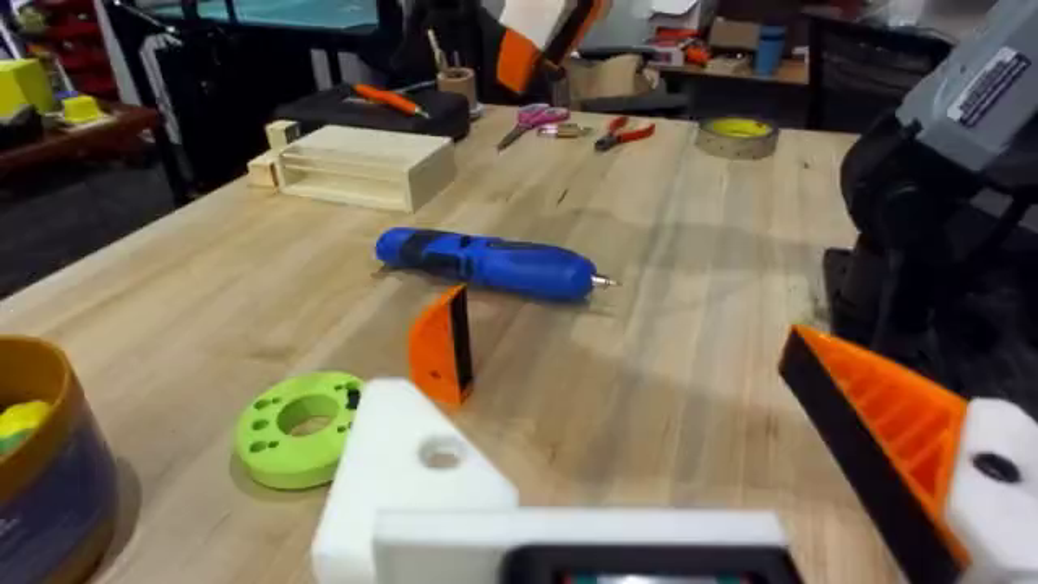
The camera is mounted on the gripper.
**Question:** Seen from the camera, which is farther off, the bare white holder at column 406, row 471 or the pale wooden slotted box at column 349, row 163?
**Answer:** The pale wooden slotted box

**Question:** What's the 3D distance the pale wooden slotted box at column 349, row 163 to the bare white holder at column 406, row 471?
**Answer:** Around 60.9 centimeters

